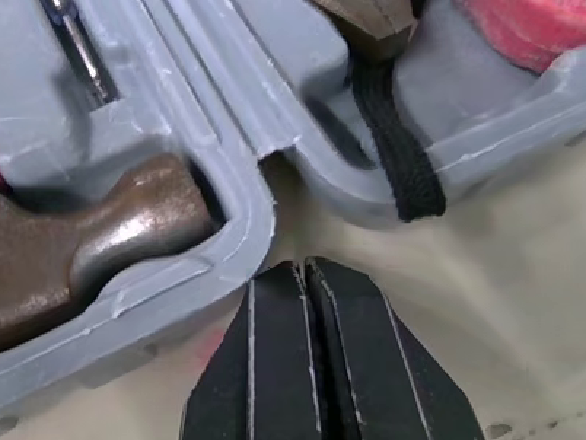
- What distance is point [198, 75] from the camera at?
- approximately 10.3cm
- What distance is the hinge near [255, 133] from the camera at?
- approximately 9.9cm
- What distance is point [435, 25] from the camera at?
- approximately 12.6cm
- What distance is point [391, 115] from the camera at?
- approximately 10.2cm
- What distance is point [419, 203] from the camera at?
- approximately 8.8cm
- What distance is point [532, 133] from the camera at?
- approximately 10.1cm
